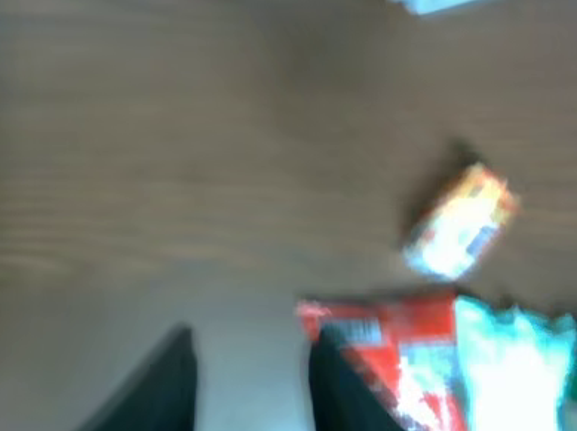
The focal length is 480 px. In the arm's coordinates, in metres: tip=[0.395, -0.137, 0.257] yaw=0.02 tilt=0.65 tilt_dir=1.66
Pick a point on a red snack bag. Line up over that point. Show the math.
Red snack bag: at (392, 359)
Going straight down, the gripper lands at: (262, 295)
Error right in the picture ≈ 0.084 m
Error up in the picture ≈ -0.038 m
Picture right, in the arm's axes = (cos(yaw), sin(yaw)) = (cos(0.02), sin(0.02)) = (1.000, 0.020)
Picture up, in the arm's axes = (-sin(yaw), cos(yaw)) = (-0.020, 1.000)
Move = error right × picture right + error up × picture up = 0.084 × (1.000, 0.020) + (-0.038) × (-0.020, 1.000) = (0.085, -0.036) m
New position = tip + move = (0.395, -0.137) + (0.085, -0.036) = (0.480, -0.173) m
Length of the move = √(0.085² + (-0.036)²) = 0.092 m
Lined up to begin with (within 0.02 m)? 0.092 ≥ 0.02, so no
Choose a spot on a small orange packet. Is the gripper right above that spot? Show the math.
Small orange packet: at (459, 219)
Going straight down, the gripper lands at: (262, 295)
Error right in the picture ≈ 0.125 m
Error up in the picture ≈ 0.051 m
Picture right, in the arm's axes = (cos(yaw), sin(yaw)) = (cos(0.02), sin(0.02)) = (1.000, 0.020)
Picture up, in the arm's axes = (-sin(yaw), cos(yaw)) = (-0.020, 1.000)
Move = error right × picture right + error up × picture up = 0.125 × (1.000, 0.020) + 0.051 × (-0.020, 1.000) = (0.124, 0.053) m
New position = tip + move = (0.395, -0.137) + (0.124, 0.053) = (0.519, -0.084) m
Length of the move = √(0.124² + 0.053²) = 0.135 m
Lined up (within 0.02 m)? 0.135 ≥ 0.02, so no
